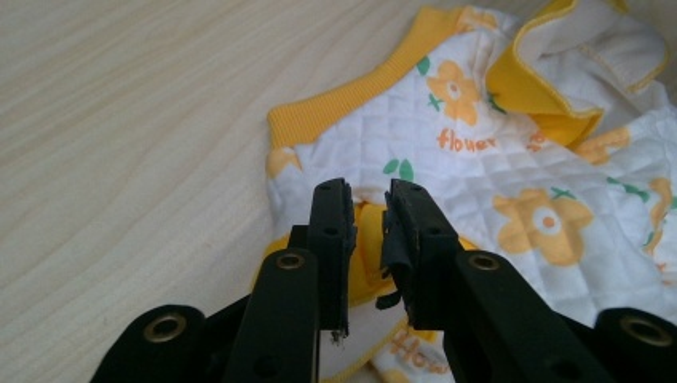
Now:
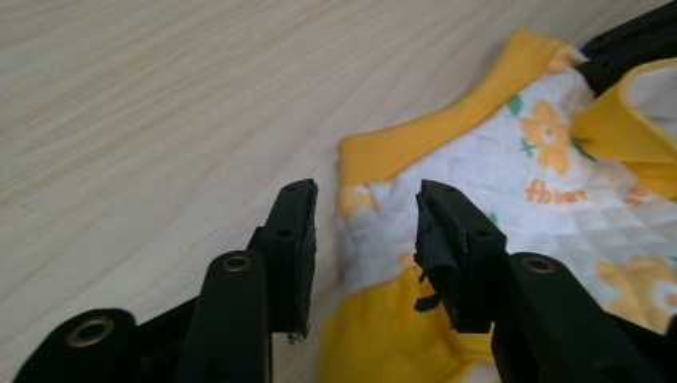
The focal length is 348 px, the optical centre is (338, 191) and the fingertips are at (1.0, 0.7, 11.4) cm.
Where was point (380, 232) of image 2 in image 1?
[304, 185]
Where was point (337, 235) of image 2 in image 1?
[268, 192]
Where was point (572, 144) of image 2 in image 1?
[480, 98]
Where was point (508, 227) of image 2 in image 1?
[421, 170]
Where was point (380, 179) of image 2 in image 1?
[304, 141]
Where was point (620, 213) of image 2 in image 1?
[521, 157]
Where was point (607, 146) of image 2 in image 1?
[512, 99]
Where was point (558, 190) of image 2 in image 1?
[468, 139]
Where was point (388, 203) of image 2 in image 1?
[311, 160]
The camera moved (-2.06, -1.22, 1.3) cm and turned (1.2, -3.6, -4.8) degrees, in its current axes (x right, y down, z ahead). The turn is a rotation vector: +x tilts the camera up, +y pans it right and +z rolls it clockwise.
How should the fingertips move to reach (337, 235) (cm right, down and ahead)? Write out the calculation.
Match in image 1: (268, 192)
Lens distortion: small
With the camera's turn undone = (268, 192) rotated by (-1.2, 3.6, 4.8) degrees = (290, 194)
Parallax in x = 290 − 337 = -47 px
Pixels from centre = 290 − 338 = -48 px
Depth = (focal length × move right − pixels from centre × move ahead) / parallax = (348 × (-2.06) − (-48) × 1.3) / (-47) = (-716.88 − (-62.4)) / (-47) = -654.48 / (-47) = 13.9 cm
Right of the camera = (x − centre x) × depth / focal length = (337 − 338) × 13.9 / 348 = 0.0 cm
Down from the camera = (y − centre y) × depth / focal length = (235 − 191) × 13.9 / 348 = 1.8 cm
From the fingertips = (right, down, depth) − fingertips = (0.0, 1.8, 13.9) − (1.0, 0.7, 11.4) = (-1.0, 1.1, 2.5) cm
Between the fingers? no
